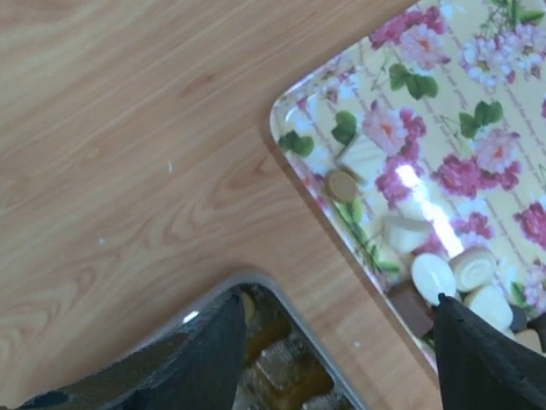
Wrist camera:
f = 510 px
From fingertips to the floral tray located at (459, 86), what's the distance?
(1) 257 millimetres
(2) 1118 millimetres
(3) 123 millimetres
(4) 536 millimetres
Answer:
1
